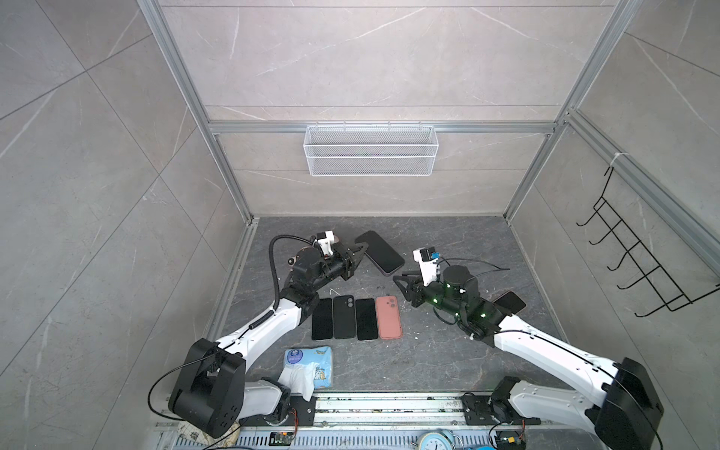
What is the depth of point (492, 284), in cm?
101.6
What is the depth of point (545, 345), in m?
0.492
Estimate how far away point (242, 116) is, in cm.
92.1
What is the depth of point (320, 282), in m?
0.675
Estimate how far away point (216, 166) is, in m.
1.023
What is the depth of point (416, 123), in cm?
92.9
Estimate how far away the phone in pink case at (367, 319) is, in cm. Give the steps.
Edges: (367, 298), (367, 340)
Real size ~ 14.0 cm
Apparent size = 340 - 298 = 42 px
Focal length ~ 270 px
Distance = focal length * real size / apparent size = 270 * 14.0 / 42 = 90.0 cm
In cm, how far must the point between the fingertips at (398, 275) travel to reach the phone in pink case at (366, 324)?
24.1
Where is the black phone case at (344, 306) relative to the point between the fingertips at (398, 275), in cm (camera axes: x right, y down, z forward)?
-16.5, 13.3, 18.7
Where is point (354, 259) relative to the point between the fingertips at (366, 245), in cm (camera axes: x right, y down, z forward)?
-3.2, 3.5, -6.1
